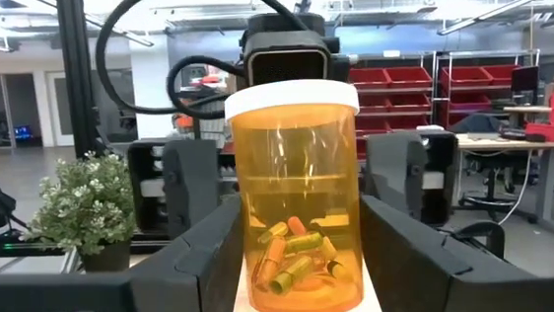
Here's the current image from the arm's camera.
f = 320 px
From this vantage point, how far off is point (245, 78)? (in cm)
Roughly 17.4 centimetres.

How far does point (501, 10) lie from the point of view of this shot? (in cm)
Roughly 459.9 centimetres.

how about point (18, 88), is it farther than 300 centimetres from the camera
Yes.

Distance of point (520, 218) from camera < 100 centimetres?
No.

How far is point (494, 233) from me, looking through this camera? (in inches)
Roughly 24.8 inches.

